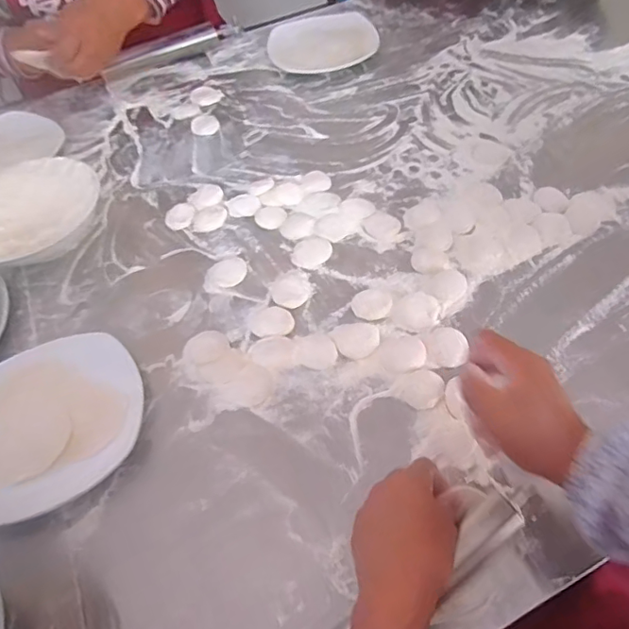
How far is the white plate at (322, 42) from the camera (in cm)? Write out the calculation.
Edge pixels: (267, 55), (378, 33)
Actual size: about 18.7 cm
Size in pixels = sqrt((378 - 267)^2 + (55 - 33)^2) = 113 px
Focal length: about 530 px
Distance = focal length * actual size / size in pixels = 530 * 18.7 / 113 = 87.7 cm
